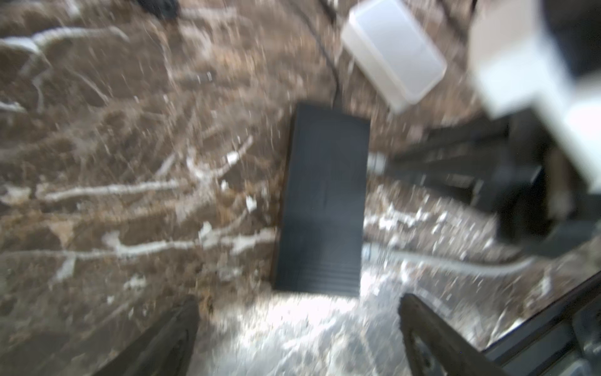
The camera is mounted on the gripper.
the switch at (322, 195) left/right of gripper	Right.
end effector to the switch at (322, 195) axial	8.2 cm.
